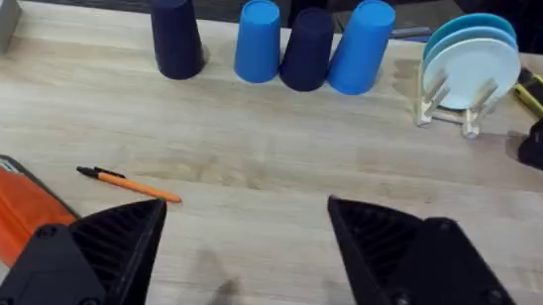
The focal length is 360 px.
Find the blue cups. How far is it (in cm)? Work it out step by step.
Position in the image: (307, 45)
Endpoints: (288, 43), (329, 56)
Size in the image = √((329 - 288)² + (56 - 43)²) = 43 px
Actual size ≈ 6.0 cm
Distance from the camera = focal length · actual size / size in the image = 360 · 6.0 / 43 = 50.2 cm
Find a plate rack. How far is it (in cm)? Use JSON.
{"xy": [472, 121], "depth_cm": 52.3}
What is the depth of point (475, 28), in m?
0.465
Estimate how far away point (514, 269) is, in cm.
44.2
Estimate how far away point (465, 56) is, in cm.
48.0
